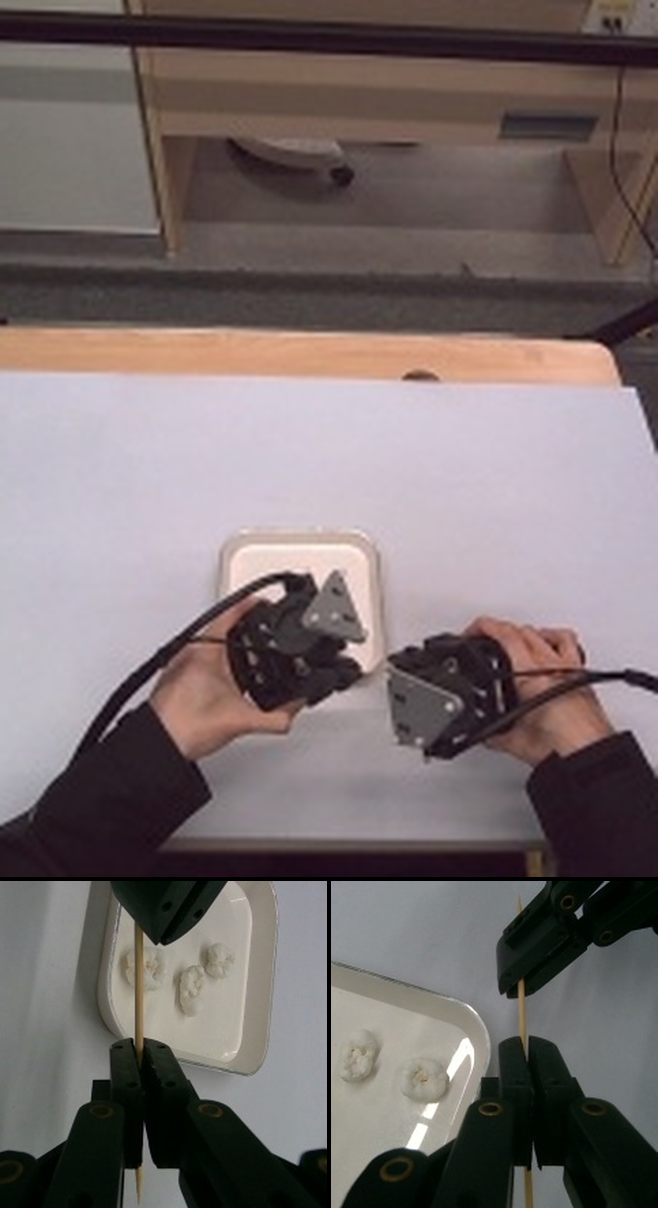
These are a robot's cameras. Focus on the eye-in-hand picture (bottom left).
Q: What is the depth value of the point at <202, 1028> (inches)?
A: 7.9
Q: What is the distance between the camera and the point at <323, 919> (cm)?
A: 38.3
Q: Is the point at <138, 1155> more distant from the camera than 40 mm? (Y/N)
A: Y
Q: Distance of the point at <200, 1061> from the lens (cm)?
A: 17.7
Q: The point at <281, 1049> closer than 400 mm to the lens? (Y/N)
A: Y
